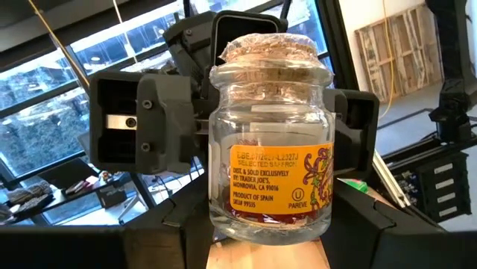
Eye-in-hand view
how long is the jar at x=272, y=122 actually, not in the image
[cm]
I'd say 6.0 cm.
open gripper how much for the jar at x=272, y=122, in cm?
Somewhere near 3.8 cm.
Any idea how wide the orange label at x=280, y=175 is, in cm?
About 1.8 cm.
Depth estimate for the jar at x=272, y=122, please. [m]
0.065 m, roughly.
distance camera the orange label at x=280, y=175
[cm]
The orange label at x=280, y=175 sits about 6.5 cm away.
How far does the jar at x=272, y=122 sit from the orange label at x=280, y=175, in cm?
roughly 1.4 cm
